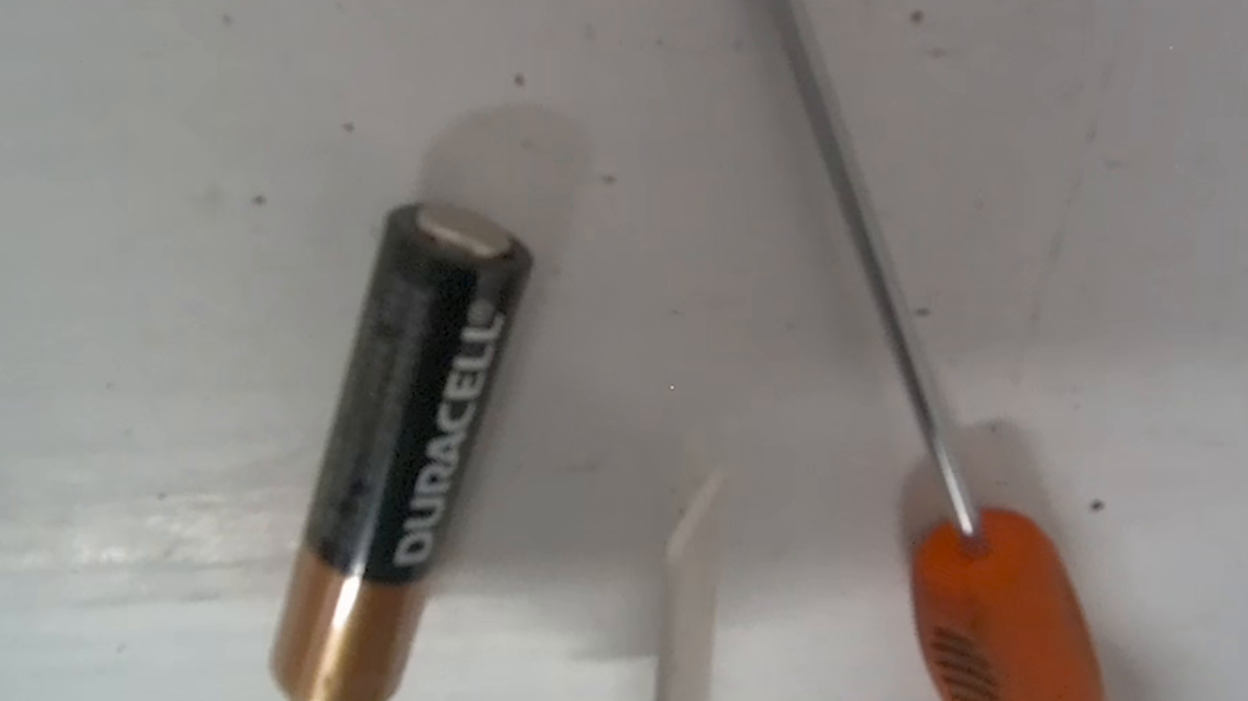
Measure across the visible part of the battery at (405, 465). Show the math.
True size ≈ 1.3 cm
Edges: (326, 442), (462, 483)
Size in the image = sqrt((462 - 326)^2 + (483 - 442)^2) = 142 px
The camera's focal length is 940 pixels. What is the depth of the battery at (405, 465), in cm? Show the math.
Distance from the camera = focal length * true size / size in the image = 940 * 1.3 / 142 = 8.6 cm
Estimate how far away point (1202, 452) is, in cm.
11.8
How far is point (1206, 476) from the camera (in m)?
0.119
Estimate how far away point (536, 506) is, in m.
0.108
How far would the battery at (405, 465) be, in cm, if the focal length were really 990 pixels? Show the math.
Distance from the camera = focal length * true size / size in the image = 990 * 1.3 / 142 = 9.1 cm
